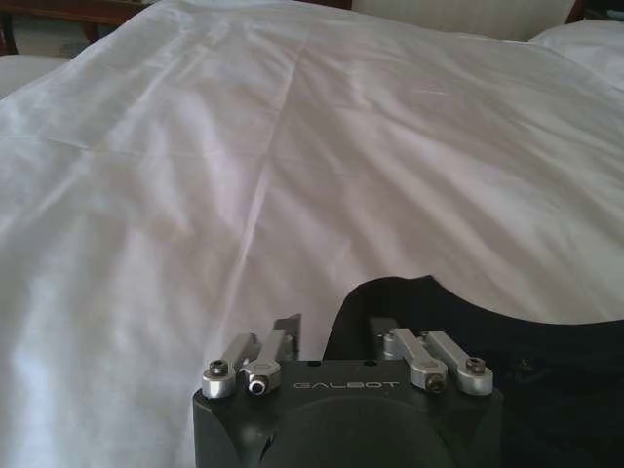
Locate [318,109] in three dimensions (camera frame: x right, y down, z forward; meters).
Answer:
(0.007, -0.183, 0.549)

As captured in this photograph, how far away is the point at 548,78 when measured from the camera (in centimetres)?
80.1

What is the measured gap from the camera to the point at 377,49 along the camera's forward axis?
0.782m

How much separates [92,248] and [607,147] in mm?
656

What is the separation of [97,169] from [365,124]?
13.28 inches

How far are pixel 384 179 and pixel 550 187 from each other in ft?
0.629

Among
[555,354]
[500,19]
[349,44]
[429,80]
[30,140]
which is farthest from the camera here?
[500,19]

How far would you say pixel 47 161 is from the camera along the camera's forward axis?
40.7cm

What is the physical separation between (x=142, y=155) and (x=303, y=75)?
0.319 m

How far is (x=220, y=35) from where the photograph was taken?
0.781 meters

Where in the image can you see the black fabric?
[546, 380]

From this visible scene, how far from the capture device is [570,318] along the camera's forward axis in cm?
31.1

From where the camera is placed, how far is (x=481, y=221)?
39.7 cm

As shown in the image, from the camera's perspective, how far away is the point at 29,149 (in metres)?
0.420

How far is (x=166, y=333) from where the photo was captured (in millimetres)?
262

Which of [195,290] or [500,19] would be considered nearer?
[195,290]

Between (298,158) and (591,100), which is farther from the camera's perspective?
(591,100)

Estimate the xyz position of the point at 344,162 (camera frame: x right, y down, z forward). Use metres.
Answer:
(0.037, -0.090, 0.458)
